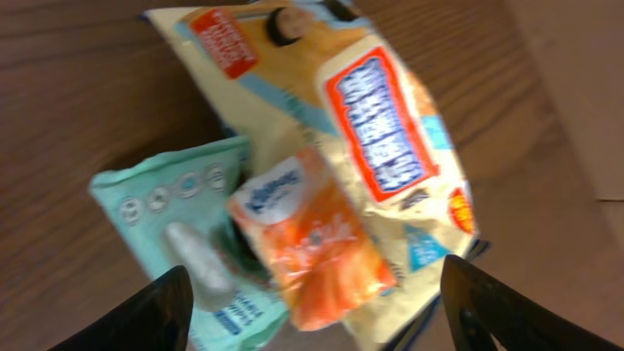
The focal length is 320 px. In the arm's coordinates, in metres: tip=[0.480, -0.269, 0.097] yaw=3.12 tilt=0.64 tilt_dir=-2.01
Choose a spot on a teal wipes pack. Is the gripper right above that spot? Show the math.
Teal wipes pack: pixel (161, 198)
Where the gripper would land: (278, 268)
Gap right in the picture: about -0.052 m
Gap up in the picture: about 0.030 m
Picture right, in the arm's axes = (cos(yaw), sin(yaw)) = (cos(3.12), sin(3.12)) = (-1.000, 0.022)
Picture up, in the arm's axes = (-sin(yaw), cos(yaw)) = (-0.022, -1.000)
Move = gap right * picture right + gap up * picture up = -0.052 * (-1.000, 0.022) + 0.030 * (-0.022, -1.000) = (0.051, -0.031) m
Target = tip + move = (0.480, -0.269) + (0.051, -0.031) = (0.531, -0.300) m
Distance to move = sqrt(0.051^2 + (-0.031)^2) = 0.060 m
Lined up (within 0.02 m)? 0.060 >= 0.02, so no
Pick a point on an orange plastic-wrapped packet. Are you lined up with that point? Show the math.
Orange plastic-wrapped packet: pixel (293, 213)
Where the gripper would land: (278, 268)
Gap right in the picture: about 0.005 m
Gap up in the picture: about 0.024 m
Picture right, in the arm's axes = (cos(yaw), sin(yaw)) = (cos(3.12), sin(3.12)) = (-1.000, 0.022)
Picture up, in the arm's axes = (-sin(yaw), cos(yaw)) = (-0.022, -1.000)
Move = gap right * picture right + gap up * picture up = 0.005 * (-1.000, 0.022) + 0.024 * (-0.022, -1.000) = (-0.006, -0.024) m
Target = tip + move = (0.480, -0.269) + (-0.006, -0.024) = (0.474, -0.293) m
Distance to move = sqrt((-0.006)^2 + (-0.024)^2) = 0.025 m
Lined up (within 0.02 m)? 0.025 >= 0.02, so no
